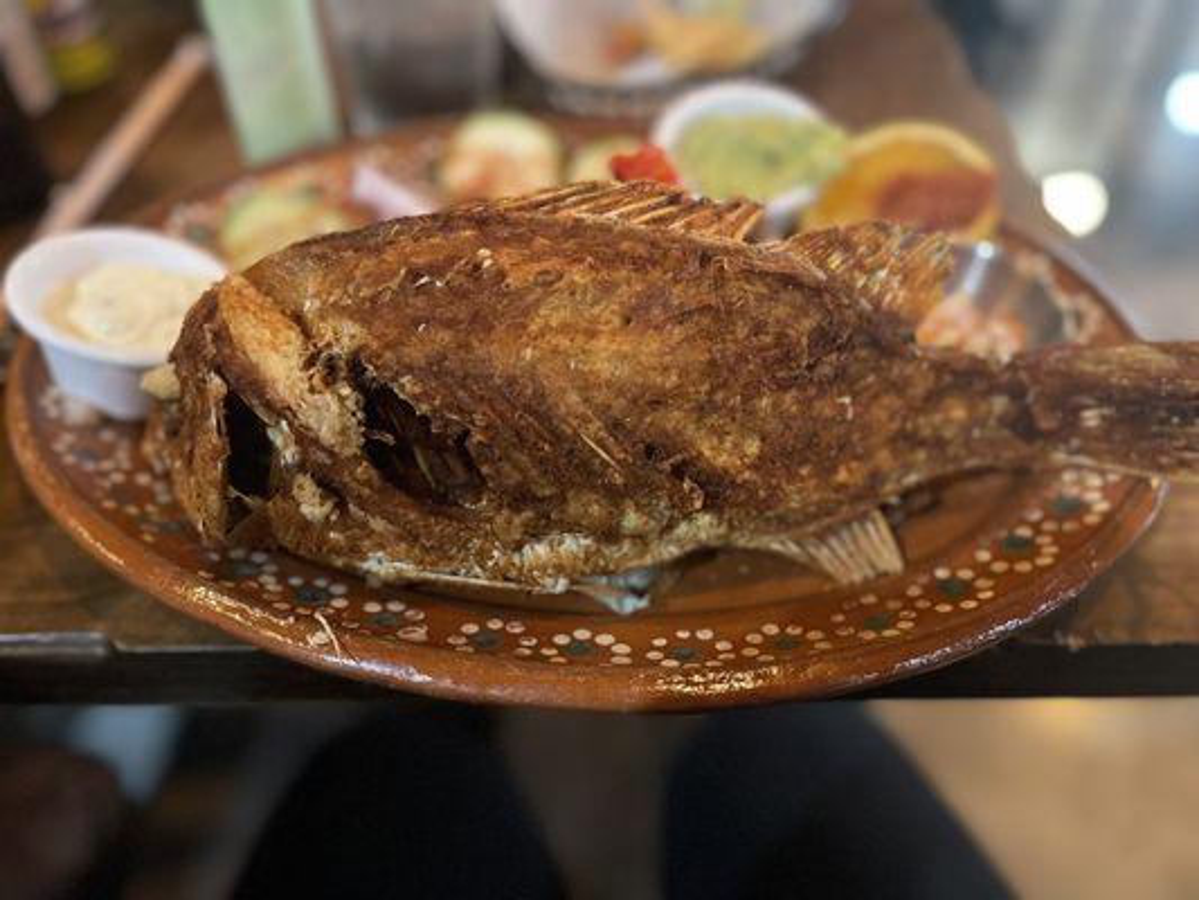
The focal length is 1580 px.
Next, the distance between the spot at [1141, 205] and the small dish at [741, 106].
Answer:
approx. 18.0cm
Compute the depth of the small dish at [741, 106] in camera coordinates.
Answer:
approx. 67.7cm
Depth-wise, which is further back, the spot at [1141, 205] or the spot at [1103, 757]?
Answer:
the spot at [1141, 205]
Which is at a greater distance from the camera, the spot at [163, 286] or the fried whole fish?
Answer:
the spot at [163, 286]
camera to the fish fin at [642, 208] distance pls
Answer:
approx. 44.4cm
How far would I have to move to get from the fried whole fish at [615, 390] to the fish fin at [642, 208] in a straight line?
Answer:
approx. 5.3cm
